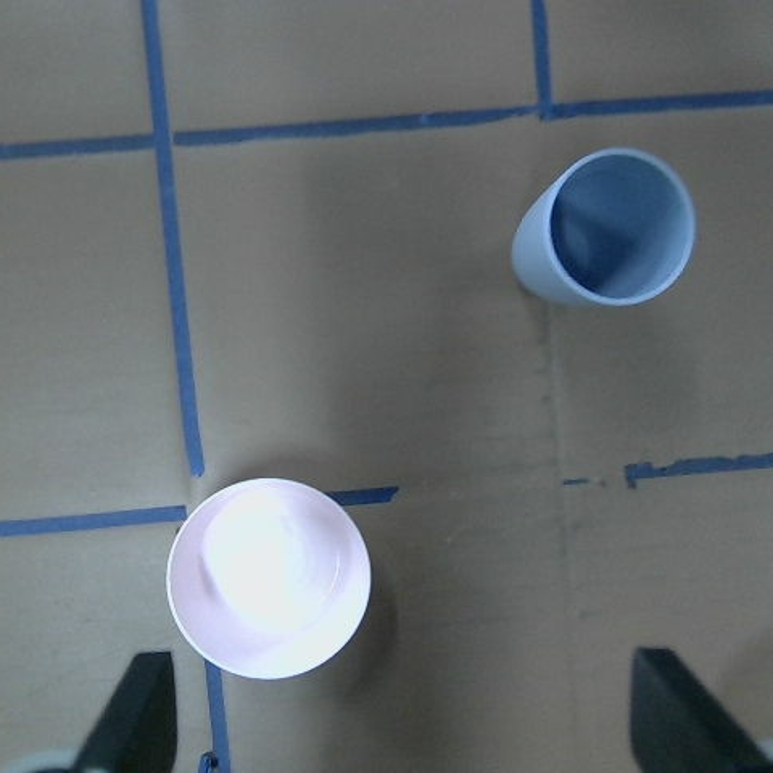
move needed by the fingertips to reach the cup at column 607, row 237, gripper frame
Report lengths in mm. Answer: 144 right, 118 up and 303 forward
